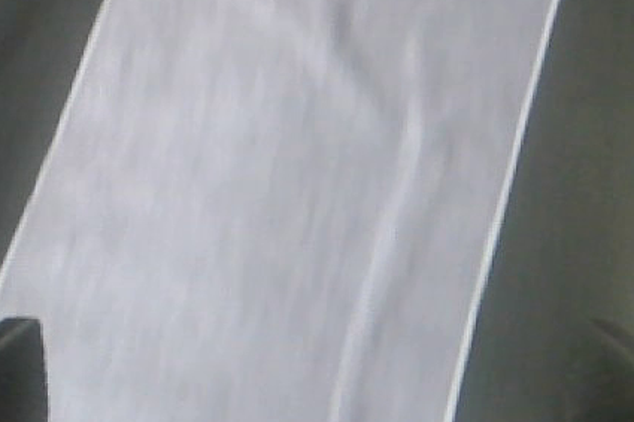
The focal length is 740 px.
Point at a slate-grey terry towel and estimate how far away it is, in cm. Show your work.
Pixel: (251, 252)
Opposite edges: (41, 172), (484, 277)
Size in the image = √((484 − 41)² + (277 − 172)²) = 455 px
True size ≈ 31.5 cm
Distance = focal length × true size / size in the image = 740 × 31.5 / 455 = 51.2 cm
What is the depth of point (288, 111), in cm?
51.0
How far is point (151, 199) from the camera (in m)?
0.52
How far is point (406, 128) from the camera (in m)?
0.49
